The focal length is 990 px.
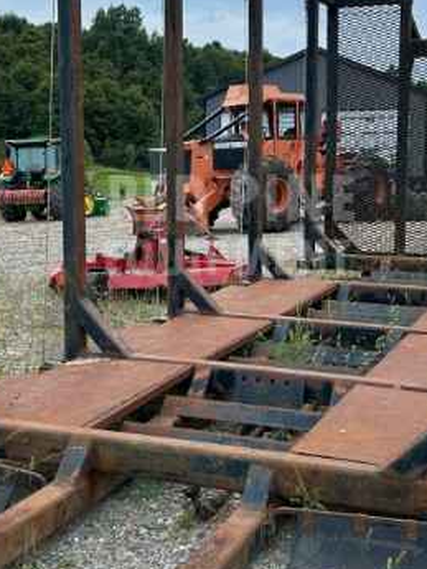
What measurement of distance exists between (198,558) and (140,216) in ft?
23.9

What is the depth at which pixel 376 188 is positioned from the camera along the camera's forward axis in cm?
818

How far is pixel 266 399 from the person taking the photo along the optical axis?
4.44 metres

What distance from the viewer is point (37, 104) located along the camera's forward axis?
50828mm

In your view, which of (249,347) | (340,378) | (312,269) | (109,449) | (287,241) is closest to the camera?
(109,449)

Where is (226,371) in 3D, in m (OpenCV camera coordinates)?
(0.06, 0.40, 4.52)

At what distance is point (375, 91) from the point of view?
26.4 ft

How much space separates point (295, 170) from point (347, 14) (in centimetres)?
837

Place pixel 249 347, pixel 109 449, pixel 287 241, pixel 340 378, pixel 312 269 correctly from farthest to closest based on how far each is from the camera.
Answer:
pixel 287 241, pixel 312 269, pixel 249 347, pixel 340 378, pixel 109 449

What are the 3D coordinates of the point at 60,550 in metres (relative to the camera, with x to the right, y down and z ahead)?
(-0.49, 0.84, 3.18)

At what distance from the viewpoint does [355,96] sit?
320 inches

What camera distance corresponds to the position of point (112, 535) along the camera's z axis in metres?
3.32

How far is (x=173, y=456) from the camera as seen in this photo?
3.30 metres

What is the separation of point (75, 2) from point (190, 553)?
2.41m

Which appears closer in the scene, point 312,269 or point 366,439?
point 366,439

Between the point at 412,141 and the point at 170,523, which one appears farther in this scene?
the point at 412,141

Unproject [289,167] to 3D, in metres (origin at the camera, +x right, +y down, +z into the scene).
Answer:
(1.17, -1.81, 15.25)

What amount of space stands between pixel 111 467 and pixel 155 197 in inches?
333

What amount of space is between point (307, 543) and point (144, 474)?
0.69 metres

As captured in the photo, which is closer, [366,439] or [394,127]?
[366,439]

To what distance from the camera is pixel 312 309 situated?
6.25 meters

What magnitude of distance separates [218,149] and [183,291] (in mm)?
10518

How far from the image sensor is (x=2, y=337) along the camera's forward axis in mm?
6880
